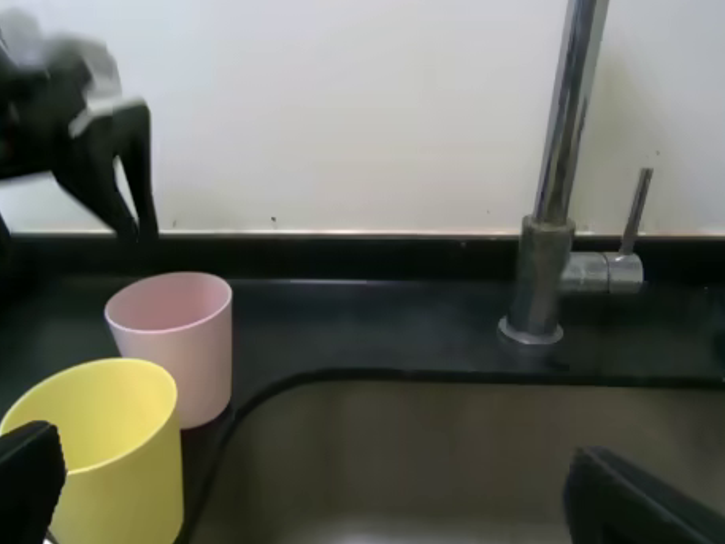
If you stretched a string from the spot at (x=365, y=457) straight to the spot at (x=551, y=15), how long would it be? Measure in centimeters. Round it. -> It's about 34 centimeters.
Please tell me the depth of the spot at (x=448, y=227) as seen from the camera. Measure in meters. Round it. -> Roughly 0.46 meters from the viewpoint.
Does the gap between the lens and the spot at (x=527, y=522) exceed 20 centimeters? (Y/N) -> Y
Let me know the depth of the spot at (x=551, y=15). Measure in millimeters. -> Somewhere near 396 millimeters.
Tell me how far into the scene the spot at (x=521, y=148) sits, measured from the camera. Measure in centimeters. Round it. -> I'd estimate 44 centimeters.
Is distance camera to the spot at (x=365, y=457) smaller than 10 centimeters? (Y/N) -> N
